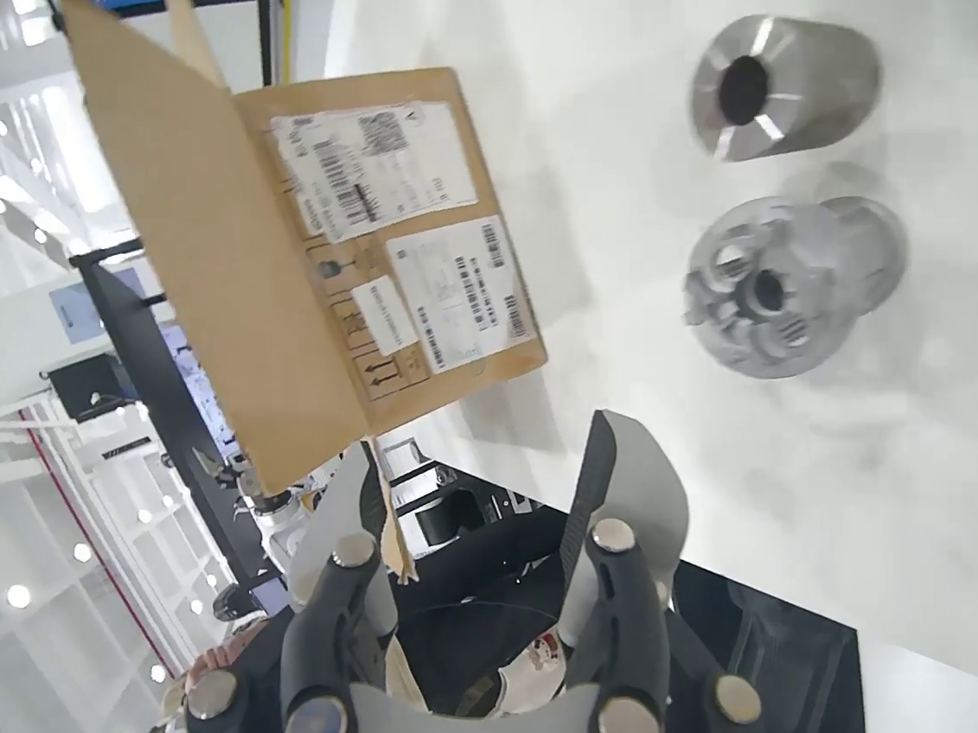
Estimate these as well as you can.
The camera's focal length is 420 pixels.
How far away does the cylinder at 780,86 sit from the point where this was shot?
The camera is 10.7 centimetres from the cylinder at 780,86.
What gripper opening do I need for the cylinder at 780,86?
About 3.8 centimetres.
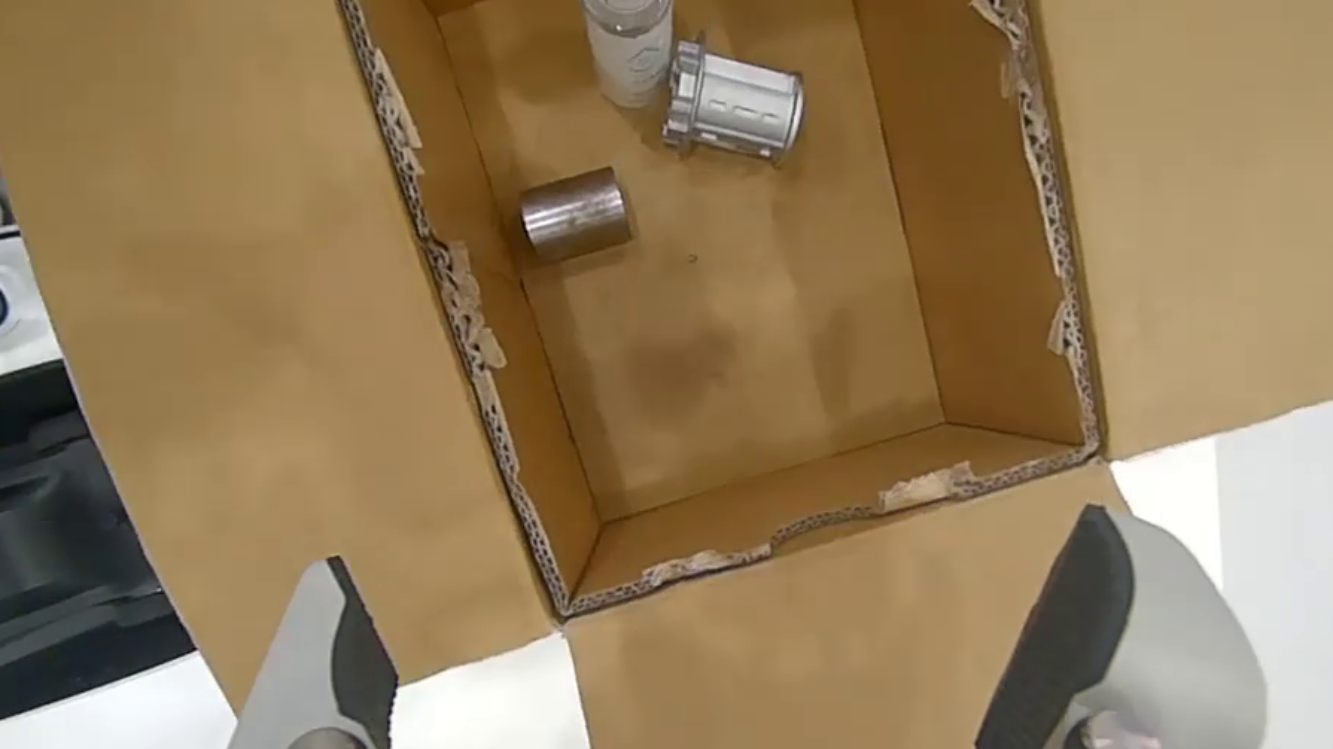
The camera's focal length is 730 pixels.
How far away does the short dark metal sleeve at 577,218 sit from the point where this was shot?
The camera is 36.3 centimetres from the short dark metal sleeve at 577,218.
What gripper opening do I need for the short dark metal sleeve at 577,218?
About 3.9 centimetres.
